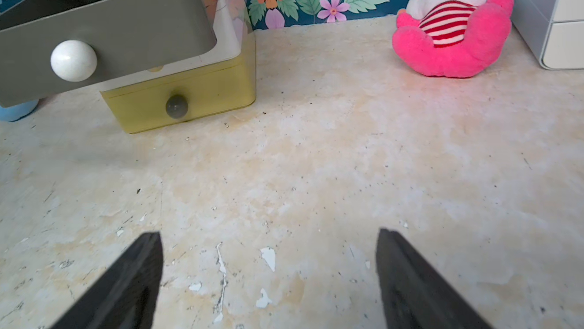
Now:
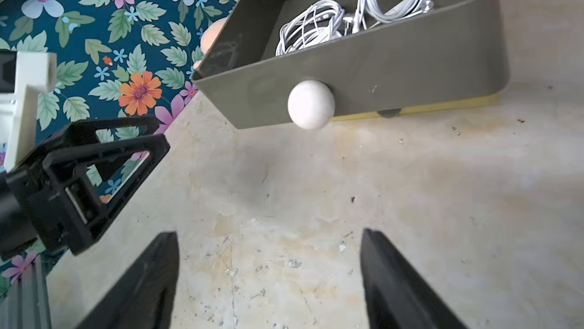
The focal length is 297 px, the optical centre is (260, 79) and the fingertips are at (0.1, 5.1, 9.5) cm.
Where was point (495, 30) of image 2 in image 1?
[197, 2]
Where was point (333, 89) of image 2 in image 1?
[96, 50]
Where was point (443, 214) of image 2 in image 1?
[207, 182]
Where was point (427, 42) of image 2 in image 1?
[158, 8]
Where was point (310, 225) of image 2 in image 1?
[91, 224]
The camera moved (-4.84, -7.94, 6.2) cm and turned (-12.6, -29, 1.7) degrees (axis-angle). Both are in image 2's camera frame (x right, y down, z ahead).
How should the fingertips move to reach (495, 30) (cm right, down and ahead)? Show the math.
Same point in image 1: (197, 2)
Lens distortion: small
With the camera's turn undone = (197, 2) rotated by (12.6, 29, -1.7) degrees = (349, -77)
Shift in x = 349 - 495 = -146 px
Pixels from centre = 349 - 260 = 89 px
Depth = (focal length * move right - pixels from centre * move ahead) / shift = (297 * (-4.84) - 89 * 6.2) / (-146) = (-1437.48 - 551.8) / (-146) = -1989.28 / (-146) = 13.6 cm
Right of the camera: about 10.7 cm
Down from the camera: about -2.1 cm
From the fingertips = (right, down, depth) - fingertips = (10.7, -2.1, 13.6) - (0.1, 5.1, 9.5) = (10.6, -7.2, 4.1) cm
Would the fingertips close on that exact spot? no
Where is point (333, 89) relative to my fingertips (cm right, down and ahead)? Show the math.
Same point in image 1: (96, 50)
Lens distortion: small
With the camera's turn undone = (96, 50) rotated by (12.6, 29, -1.7) degrees = (256, -9)
Shift in y = -9 - 89 = -98 px
Pixels from centre = -9 - 79 = -88 px
Depth = (focal length * move down - pixels from centre * move ahead) / shift = (297 * (-7.94) - (-88) * 6.2) / (-98) = (-2358.18 - (-545.6)) / (-98) = -1812.58 / (-98) = 18.5 cm
Right of the camera = (x - centre x) * depth / focal length = (333 - 260) * 18.5 / 297 = 4.5 cm
Down from the camera = (y - centre y) * depth / focal length = (89 - 79) * 18.5 / 297 = 0.6 cm
From the fingertips = (right, down, depth) - fingertips = (4.5, 0.6, 18.5) - (0.1, 5.1, 9.5) = (4.4, -4.5, 9.0) cm
Would the fingertips close on that exact spot? no
